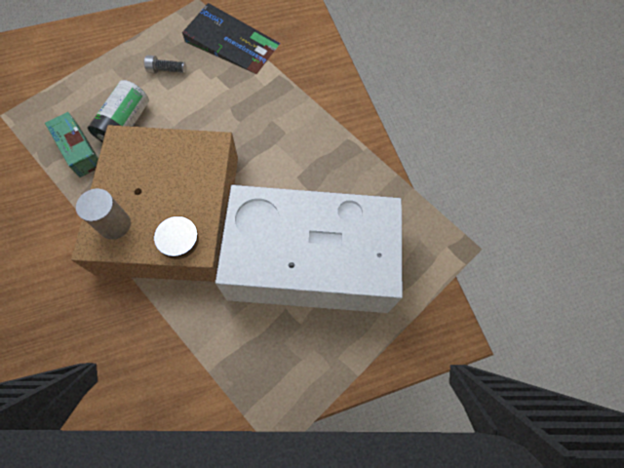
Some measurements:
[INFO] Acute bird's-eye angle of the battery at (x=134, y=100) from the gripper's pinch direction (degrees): 69 degrees
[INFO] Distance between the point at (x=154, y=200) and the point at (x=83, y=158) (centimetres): 10.0 centimeters
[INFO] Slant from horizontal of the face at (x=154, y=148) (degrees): 0 degrees
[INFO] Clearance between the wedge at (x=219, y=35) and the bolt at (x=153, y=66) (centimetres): 3.2 centimeters
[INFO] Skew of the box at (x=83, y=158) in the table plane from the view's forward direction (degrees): 39 degrees
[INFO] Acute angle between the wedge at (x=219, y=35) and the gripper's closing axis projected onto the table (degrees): 28 degrees
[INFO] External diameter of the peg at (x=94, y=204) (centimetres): 2.7 centimeters
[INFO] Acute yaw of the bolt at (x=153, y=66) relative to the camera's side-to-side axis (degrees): 6 degrees
